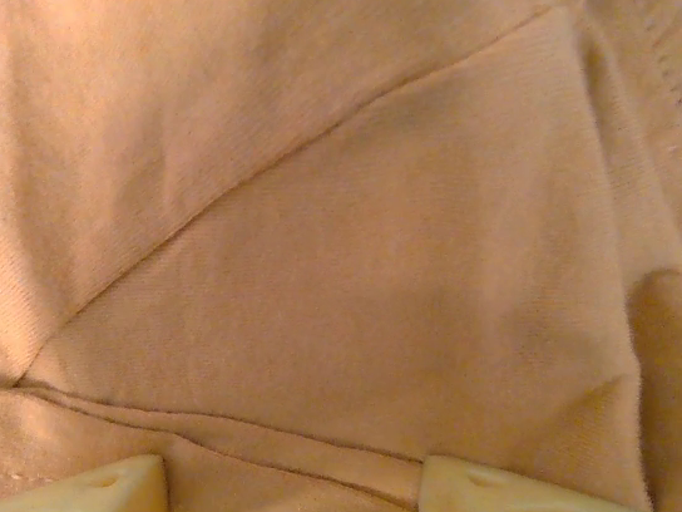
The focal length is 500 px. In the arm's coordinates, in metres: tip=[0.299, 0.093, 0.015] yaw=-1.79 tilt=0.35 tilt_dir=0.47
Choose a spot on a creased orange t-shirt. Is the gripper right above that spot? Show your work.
Creased orange t-shirt: at (331, 275)
Spot straight below the gripper: (298, 476)
Gap right in the picture ≈ 0.006 m
Gap up in the picture ≈ 0.039 m
Picture right, in the arm's axes = (cos(yaw), sin(yaw)) = (cos(-1.79), sin(-1.79)) = (-0.217, -0.976)
Picture up, in the arm's axes = (-sin(yaw), cos(yaw)) = (0.976, -0.217)
Move = gap right × picture right + gap up × picture up = 0.006 × (-0.217, -0.976) + 0.039 × (0.976, -0.217) = (0.037, -0.014) m
Goal = tip + move = (0.299, 0.093) + (0.037, -0.014) = (0.336, 0.079) m
Distance to move = √(0.037² + (-0.014)²) = 0.040 m
Lined up (within 0.02 m)? 0.040 ≥ 0.02, so no
